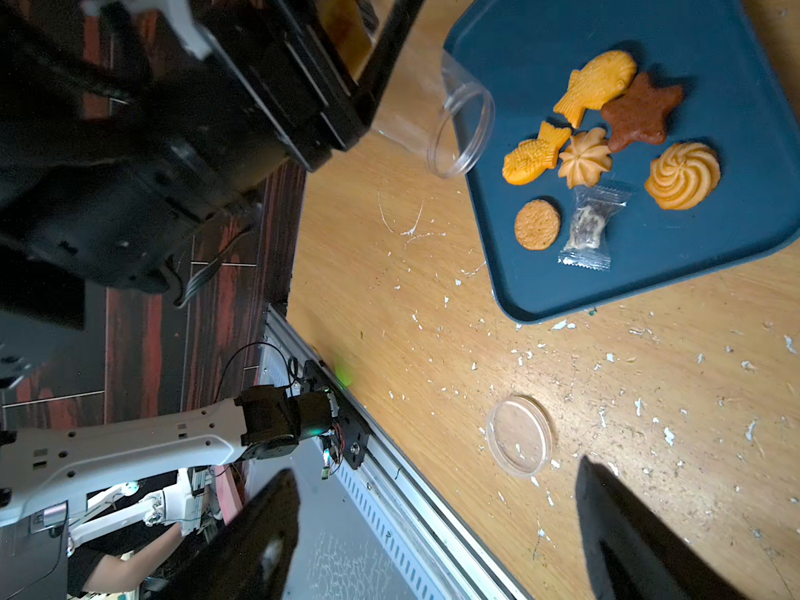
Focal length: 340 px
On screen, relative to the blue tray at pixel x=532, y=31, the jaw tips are lower.
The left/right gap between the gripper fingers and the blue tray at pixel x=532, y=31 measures 8.7 cm right.
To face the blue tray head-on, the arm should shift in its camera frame up.
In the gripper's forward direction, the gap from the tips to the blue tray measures 31.9 cm.
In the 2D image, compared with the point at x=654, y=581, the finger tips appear higher.
